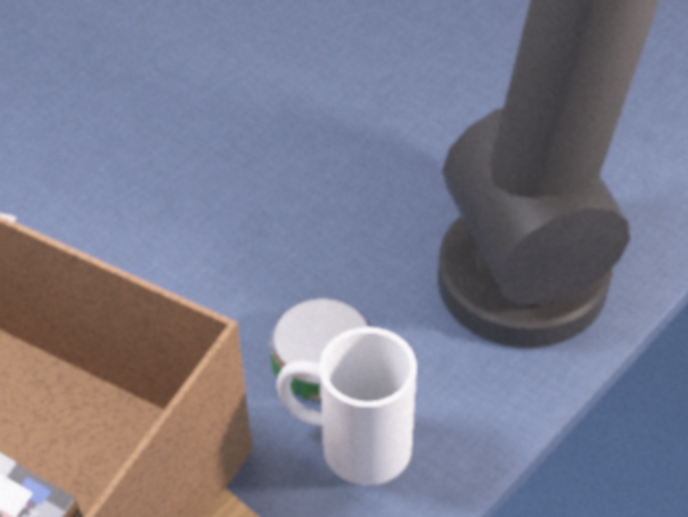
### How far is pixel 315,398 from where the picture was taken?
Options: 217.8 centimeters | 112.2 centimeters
112.2 centimeters

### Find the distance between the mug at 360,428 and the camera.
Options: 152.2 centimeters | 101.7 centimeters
101.7 centimeters

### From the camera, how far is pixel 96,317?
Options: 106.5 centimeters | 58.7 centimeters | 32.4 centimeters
106.5 centimeters

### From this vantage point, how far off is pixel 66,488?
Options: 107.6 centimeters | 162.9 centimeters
107.6 centimeters

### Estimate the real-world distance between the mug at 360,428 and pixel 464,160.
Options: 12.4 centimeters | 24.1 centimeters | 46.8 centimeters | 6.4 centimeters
24.1 centimeters

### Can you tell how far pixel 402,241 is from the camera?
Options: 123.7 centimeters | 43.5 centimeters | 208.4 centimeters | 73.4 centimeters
123.7 centimeters

